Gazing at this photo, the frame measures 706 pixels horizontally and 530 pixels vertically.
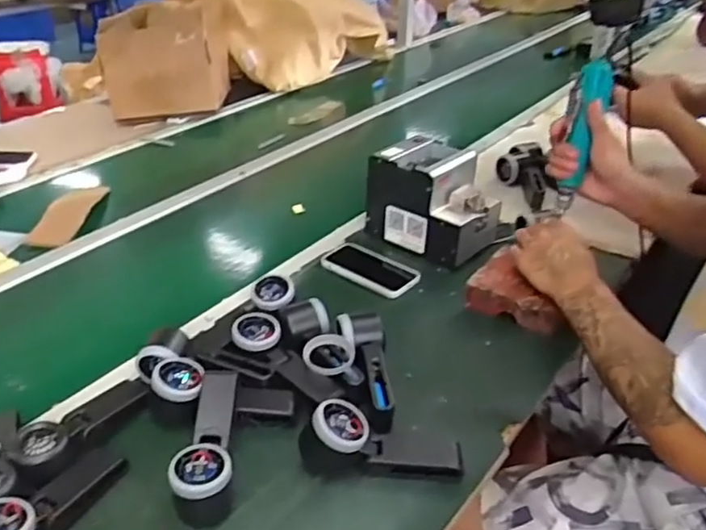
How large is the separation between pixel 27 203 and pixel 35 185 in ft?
0.15

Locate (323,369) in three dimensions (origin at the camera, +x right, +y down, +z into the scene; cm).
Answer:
(-3.4, 12.2, 72.2)

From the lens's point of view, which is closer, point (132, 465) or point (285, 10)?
point (132, 465)

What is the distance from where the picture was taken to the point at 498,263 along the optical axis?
0.92m

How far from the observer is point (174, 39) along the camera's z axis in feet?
5.08

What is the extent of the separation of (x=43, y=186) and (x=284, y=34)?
90.6 cm

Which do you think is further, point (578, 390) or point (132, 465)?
point (578, 390)

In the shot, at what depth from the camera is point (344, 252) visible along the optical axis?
1013 millimetres

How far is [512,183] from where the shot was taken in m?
1.28

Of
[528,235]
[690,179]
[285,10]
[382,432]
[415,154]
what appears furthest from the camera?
[285,10]

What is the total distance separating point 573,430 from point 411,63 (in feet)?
5.77

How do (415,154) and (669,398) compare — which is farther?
(415,154)

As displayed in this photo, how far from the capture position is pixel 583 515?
81.5 centimetres

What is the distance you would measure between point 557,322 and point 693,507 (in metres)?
0.27

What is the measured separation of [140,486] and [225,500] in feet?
0.29

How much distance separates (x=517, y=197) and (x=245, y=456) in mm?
833

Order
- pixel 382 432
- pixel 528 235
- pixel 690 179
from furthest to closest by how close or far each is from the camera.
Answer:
pixel 690 179
pixel 528 235
pixel 382 432

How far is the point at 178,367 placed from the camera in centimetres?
69.2

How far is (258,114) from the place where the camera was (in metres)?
1.90

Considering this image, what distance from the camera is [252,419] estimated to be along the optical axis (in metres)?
0.68

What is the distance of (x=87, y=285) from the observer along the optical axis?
1.03 m

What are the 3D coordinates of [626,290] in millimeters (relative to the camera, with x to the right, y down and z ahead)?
(407, 40, 960)

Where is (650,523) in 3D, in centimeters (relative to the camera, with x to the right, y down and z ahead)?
(37.1, 32.3, 79.1)
